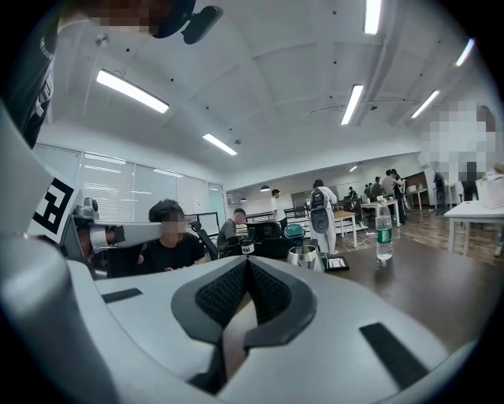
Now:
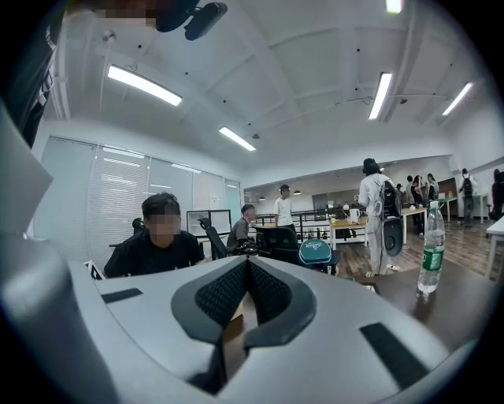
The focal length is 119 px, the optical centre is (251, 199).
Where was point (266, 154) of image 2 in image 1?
[247, 158]
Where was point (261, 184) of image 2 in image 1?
[243, 186]
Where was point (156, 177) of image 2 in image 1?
[140, 184]
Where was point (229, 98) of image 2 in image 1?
[212, 105]
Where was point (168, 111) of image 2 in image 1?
[151, 117]
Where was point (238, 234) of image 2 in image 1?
[226, 234]
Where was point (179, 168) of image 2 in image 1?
[163, 173]
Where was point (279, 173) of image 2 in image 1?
[260, 176]
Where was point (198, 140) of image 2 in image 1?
[181, 145]
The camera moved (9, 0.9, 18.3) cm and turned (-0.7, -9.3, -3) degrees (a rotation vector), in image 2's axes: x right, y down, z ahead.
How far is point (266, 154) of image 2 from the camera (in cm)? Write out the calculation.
In image 1: (247, 158)
Lens distortion: small
Corrected for the turn = (247, 158) rotated by (0.7, 9.3, 3) degrees = (269, 156)
Parallax in x = 269 - 266 = 3 px, too small to triangulate
Depth ≈ 429.0 cm
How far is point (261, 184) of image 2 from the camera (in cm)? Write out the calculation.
In image 1: (243, 186)
Lens distortion: small
Corrected for the turn = (243, 186) rotated by (0.7, 9.3, 3) degrees = (263, 185)
Parallax in x = 263 - 261 = 2 px, too small to triangulate
Depth ≈ 430.3 cm
